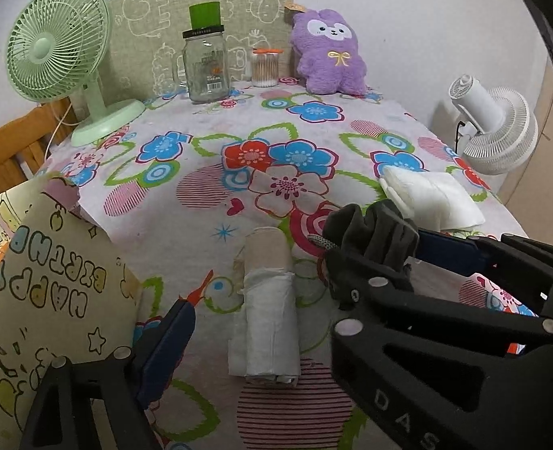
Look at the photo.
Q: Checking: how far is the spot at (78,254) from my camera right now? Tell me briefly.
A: It's roughly 0.084 metres from the lens.
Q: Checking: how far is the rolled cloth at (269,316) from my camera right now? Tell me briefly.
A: It's roughly 0.118 metres from the lens.
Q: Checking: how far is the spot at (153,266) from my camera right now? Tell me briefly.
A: It's roughly 0.161 metres from the lens.
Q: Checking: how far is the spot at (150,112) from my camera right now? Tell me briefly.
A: It's roughly 0.396 metres from the lens.
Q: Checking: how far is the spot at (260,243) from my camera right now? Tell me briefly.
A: It's roughly 0.152 metres from the lens.
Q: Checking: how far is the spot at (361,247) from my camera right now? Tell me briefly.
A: It's roughly 0.127 metres from the lens.
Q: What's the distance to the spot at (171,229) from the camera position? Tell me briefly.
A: About 0.184 metres from the camera.
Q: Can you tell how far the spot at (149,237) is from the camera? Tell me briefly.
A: About 0.179 metres.
